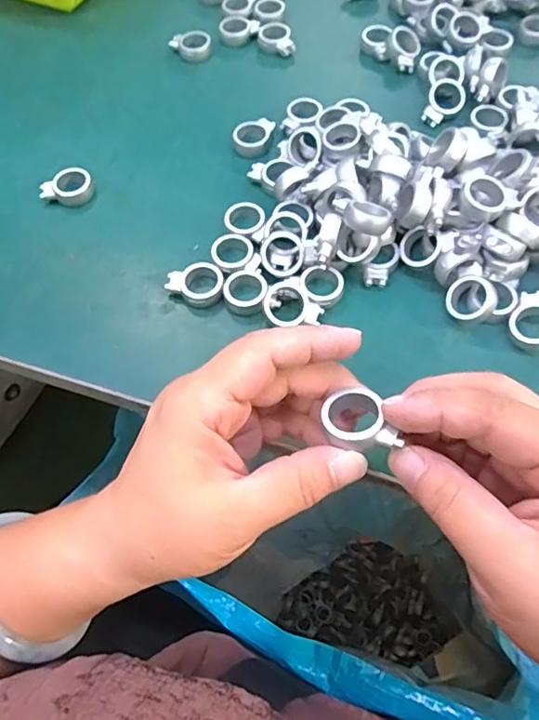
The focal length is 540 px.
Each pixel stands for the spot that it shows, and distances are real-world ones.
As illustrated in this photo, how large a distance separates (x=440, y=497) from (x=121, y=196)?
0.283 meters

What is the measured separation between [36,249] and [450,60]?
12.39 inches

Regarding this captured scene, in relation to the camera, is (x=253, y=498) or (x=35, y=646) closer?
(x=253, y=498)

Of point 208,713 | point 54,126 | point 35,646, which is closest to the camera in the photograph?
point 208,713

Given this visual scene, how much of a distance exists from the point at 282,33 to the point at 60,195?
0.222m

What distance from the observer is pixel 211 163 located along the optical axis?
0.378 metres

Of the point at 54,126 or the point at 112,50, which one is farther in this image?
the point at 112,50

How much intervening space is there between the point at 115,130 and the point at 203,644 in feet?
1.151

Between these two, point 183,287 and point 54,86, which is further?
point 54,86

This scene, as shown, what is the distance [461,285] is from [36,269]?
0.844 ft

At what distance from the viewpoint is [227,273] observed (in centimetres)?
31.7

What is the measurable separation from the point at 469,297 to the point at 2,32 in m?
0.447

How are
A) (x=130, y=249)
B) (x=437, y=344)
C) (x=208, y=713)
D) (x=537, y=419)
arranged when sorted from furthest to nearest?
(x=130, y=249), (x=437, y=344), (x=208, y=713), (x=537, y=419)

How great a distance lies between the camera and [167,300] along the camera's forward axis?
321mm

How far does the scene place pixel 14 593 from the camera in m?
0.217

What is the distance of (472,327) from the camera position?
303mm

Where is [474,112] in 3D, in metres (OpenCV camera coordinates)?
(0.141, -0.171, 0.372)

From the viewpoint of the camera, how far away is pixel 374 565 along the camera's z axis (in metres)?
0.832

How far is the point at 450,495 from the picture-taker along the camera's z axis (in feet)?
0.625

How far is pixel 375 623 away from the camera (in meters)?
0.803

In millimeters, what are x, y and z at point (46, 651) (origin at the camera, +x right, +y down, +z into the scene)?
(-95, 124, 229)

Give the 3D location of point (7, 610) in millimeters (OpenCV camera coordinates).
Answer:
(-106, 101, 218)

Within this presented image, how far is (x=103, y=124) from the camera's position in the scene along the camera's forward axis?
399mm
